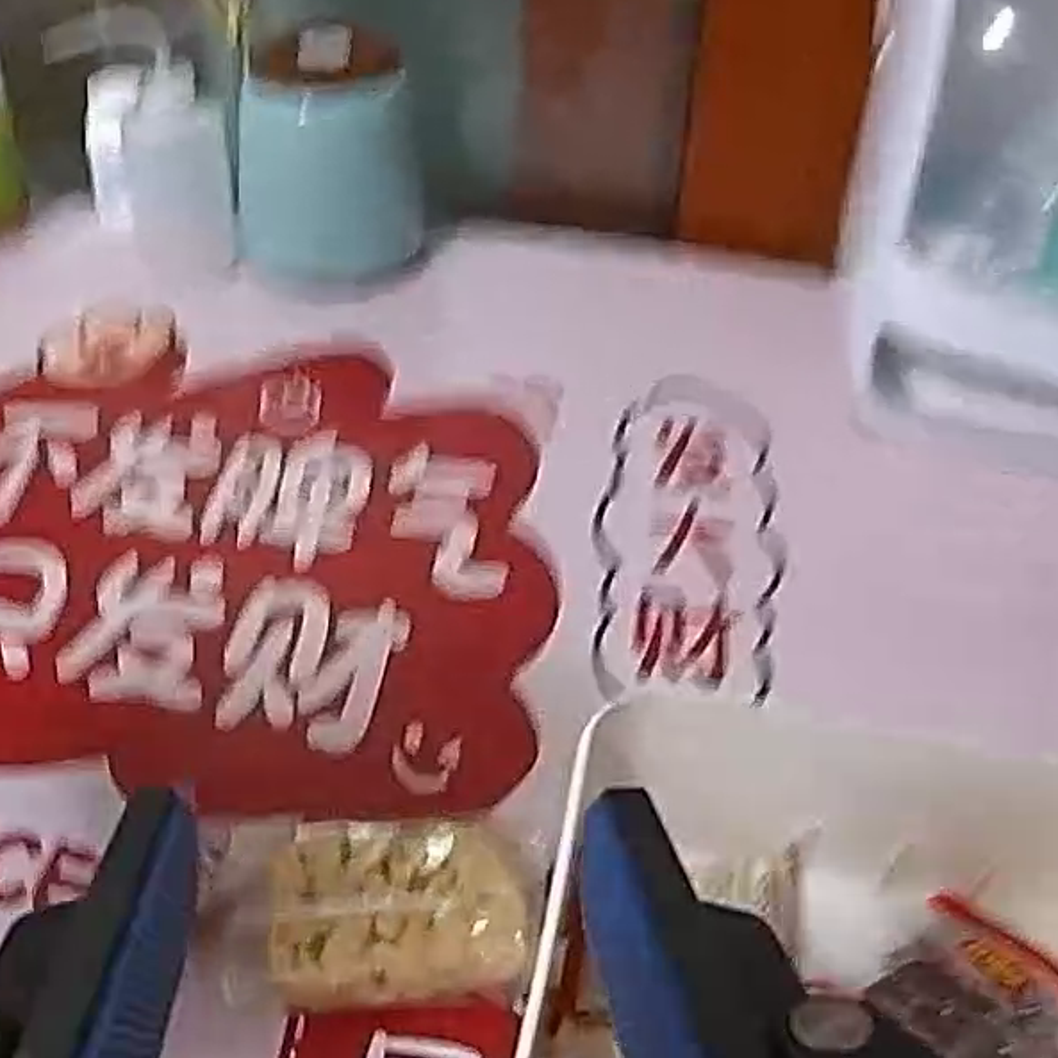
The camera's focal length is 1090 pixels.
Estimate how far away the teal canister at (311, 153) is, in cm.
61.8
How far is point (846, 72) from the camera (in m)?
0.566
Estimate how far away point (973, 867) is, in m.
0.339
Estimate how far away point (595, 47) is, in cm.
62.8
